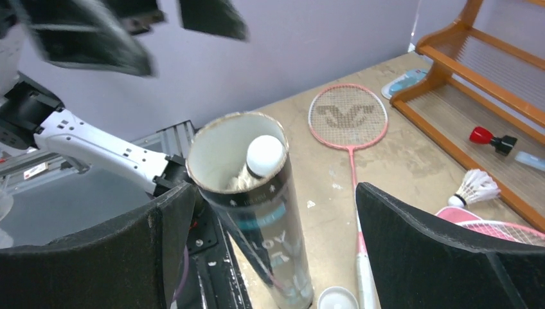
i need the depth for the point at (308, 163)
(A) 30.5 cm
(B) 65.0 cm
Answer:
B
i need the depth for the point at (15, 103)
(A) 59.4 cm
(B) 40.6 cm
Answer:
B
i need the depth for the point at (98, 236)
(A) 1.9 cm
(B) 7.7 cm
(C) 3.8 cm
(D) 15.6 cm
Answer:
B
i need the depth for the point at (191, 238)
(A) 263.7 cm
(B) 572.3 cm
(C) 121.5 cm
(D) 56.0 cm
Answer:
D
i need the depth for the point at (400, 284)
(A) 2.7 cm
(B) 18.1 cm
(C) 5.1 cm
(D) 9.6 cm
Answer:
D
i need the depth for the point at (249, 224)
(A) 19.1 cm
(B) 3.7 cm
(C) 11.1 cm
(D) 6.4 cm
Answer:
A
